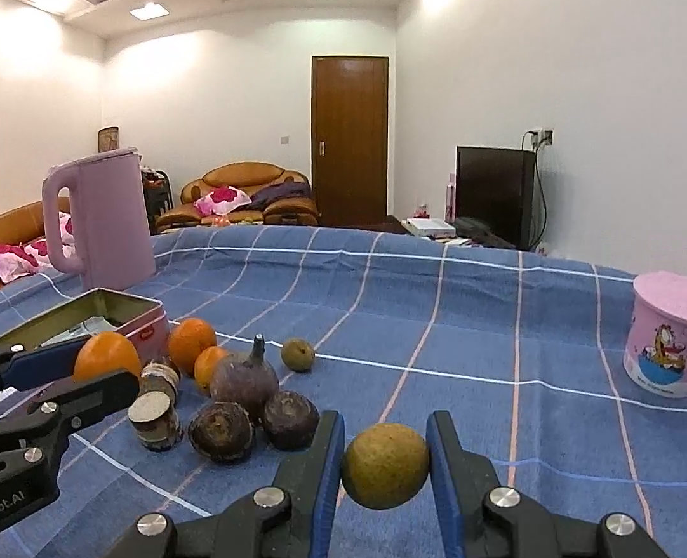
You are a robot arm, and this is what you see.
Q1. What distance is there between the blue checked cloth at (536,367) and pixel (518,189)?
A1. roughly 4.7 feet

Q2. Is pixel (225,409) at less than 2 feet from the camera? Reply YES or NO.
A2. YES

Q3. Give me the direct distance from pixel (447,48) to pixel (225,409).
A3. roughly 10.1 feet

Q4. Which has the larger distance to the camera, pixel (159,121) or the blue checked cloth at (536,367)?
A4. pixel (159,121)

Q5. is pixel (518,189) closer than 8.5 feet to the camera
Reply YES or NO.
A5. YES

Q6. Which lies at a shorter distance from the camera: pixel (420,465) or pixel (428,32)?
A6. pixel (420,465)

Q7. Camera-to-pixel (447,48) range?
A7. roughly 8.3 feet

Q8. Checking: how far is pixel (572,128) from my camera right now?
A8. roughly 4.2 feet

